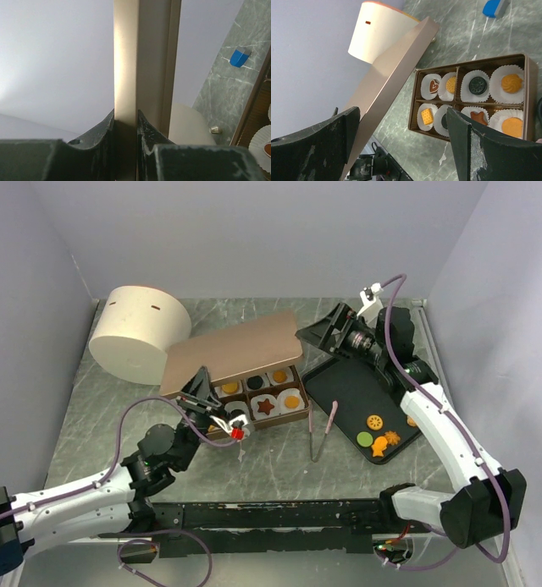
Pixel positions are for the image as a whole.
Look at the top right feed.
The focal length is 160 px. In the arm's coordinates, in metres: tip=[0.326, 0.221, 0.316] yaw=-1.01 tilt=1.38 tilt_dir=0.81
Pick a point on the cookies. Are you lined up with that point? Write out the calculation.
Cookies: at (477, 85)
Going straight down, the gripper lands at: (525, 134)
Offset right in the image ≈ -0.072 m
Offset up in the image ≈ 0.124 m
Image right, in the arm's axes = (cos(yaw), sin(yaw)) = (cos(-1.01), sin(-1.01)) = (0.532, -0.847)
Image up, in the arm's axes = (-sin(yaw), cos(yaw)) = (0.847, 0.532)
Move = offset right × image right + offset up × image up = -0.072 × (0.532, -0.847) + 0.124 × (0.847, 0.532) = (0.067, 0.127) m
Goal = tip + move = (0.326, 0.221) + (0.067, 0.127) = (0.393, 0.348) m
Length of the move = √(0.067² + 0.127²) = 0.144 m
Lined up (within 0.02 m)? 0.144 ≥ 0.02, so no
